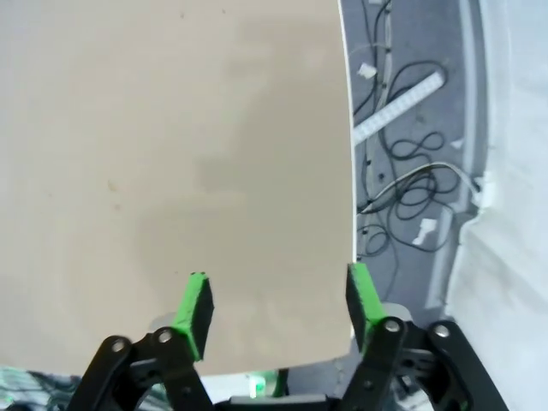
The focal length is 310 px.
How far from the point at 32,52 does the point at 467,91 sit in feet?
4.864

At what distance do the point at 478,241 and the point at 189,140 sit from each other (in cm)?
144.9

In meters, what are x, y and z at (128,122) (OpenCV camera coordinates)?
(-0.126, -0.077, 0.240)

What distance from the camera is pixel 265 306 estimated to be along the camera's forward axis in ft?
1.127

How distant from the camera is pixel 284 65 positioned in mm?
237

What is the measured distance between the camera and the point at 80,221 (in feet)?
0.888

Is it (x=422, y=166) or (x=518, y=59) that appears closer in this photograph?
(x=518, y=59)

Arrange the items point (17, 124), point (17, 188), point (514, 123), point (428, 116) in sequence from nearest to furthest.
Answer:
point (17, 124), point (17, 188), point (514, 123), point (428, 116)

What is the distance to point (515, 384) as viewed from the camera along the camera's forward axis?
88.7 cm

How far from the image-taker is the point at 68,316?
0.320m

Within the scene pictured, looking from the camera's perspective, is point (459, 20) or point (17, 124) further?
point (459, 20)

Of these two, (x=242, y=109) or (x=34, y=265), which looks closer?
(x=242, y=109)

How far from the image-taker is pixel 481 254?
1.219 meters

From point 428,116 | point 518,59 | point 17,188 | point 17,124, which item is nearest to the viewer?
point 17,124

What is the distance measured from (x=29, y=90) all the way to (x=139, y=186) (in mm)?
150

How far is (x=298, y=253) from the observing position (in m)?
0.317

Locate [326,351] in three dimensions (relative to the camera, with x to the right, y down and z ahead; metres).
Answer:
(0.072, 0.194, 0.396)

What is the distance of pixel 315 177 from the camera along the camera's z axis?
0.929ft

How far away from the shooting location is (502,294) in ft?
3.458

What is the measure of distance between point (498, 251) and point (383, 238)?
55.1 centimetres

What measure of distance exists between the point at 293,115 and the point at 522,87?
3.794 ft

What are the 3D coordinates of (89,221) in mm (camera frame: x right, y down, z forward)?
(-185, 10, 272)

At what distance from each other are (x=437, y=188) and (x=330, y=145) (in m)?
1.254
